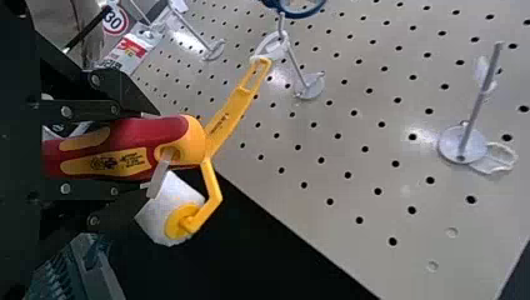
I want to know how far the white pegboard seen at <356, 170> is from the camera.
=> about 244 millimeters
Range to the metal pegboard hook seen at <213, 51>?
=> about 398 millimeters
